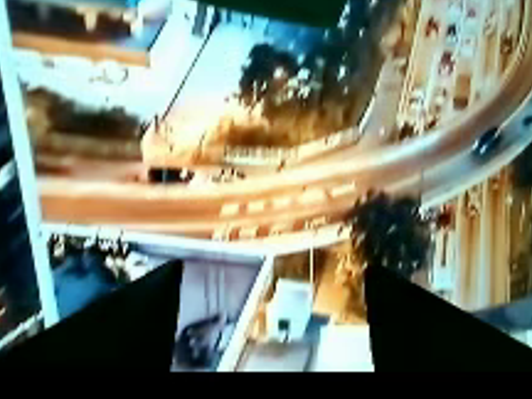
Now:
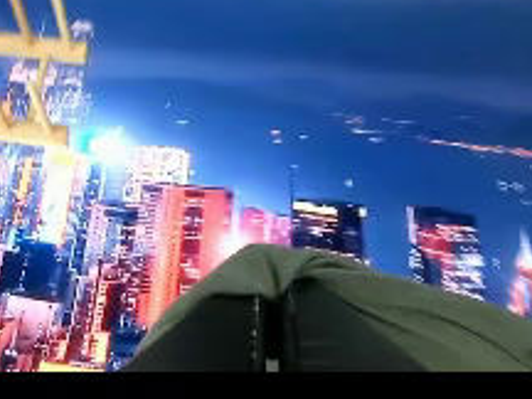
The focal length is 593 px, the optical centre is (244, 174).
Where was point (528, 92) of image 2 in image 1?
out of view
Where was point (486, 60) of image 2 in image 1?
out of view
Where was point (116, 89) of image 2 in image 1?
out of view
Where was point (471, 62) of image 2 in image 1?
out of view
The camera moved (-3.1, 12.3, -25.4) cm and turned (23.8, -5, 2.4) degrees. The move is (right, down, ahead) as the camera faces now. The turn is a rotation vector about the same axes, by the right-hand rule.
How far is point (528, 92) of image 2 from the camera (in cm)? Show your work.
Match in image 1: out of view, so can't triangulate
Depth ≈ 66.2 cm
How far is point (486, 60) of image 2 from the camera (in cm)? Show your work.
Match in image 1: out of view, so can't triangulate
Depth ≈ 67.4 cm
